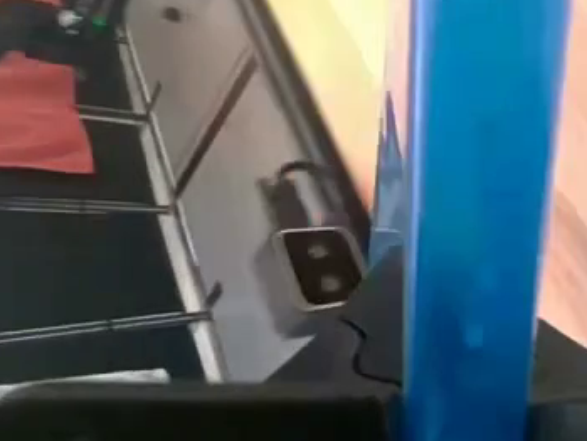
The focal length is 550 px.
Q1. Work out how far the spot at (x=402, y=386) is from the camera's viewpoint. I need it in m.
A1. 0.061 metres.

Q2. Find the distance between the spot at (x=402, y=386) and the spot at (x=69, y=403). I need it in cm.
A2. 3.6 centimetres.

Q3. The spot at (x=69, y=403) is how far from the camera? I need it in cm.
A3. 3.7 centimetres.

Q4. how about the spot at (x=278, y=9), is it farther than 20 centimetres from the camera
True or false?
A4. True.

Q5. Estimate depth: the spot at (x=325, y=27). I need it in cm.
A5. 32.0 centimetres.

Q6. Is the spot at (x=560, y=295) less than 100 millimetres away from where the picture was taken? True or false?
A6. False.

